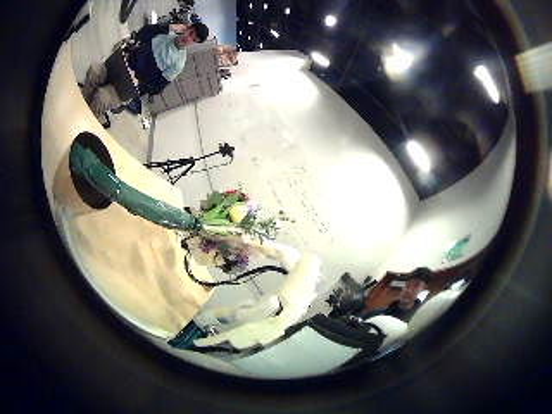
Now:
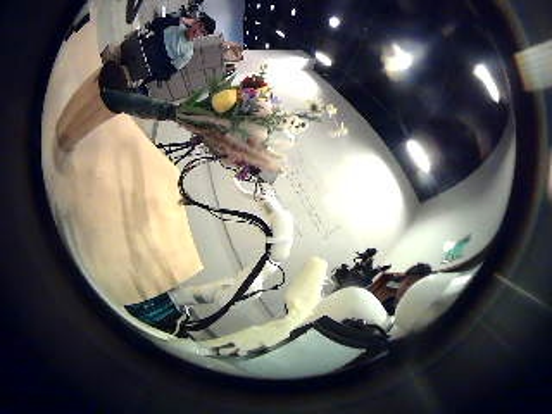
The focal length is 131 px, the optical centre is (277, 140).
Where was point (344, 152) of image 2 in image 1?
[343, 154]
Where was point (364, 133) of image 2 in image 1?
[364, 134]
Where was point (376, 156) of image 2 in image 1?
[376, 156]
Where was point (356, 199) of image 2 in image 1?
[358, 203]
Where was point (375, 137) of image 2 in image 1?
[374, 137]
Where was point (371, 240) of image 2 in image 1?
[372, 241]
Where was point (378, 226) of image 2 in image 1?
[380, 228]
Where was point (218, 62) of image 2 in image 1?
[212, 68]
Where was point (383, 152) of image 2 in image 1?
[383, 153]
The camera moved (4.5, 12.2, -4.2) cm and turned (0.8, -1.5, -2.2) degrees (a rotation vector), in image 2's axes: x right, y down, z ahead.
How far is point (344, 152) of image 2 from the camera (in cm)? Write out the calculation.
Match in image 1: (343, 154)
Lens distortion: small
Without the rotation = (343, 154) rotated by (-0.8, 1.5, 2.2) degrees = (347, 159)
Parallax in y = 159 - 152 = 7 px, too small to triangulate
Depth ≈ 178.0 cm
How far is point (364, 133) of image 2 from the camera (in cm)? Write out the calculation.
Match in image 1: (364, 134)
Lens distortion: too large to triangulate
Depth ≈ 211.1 cm
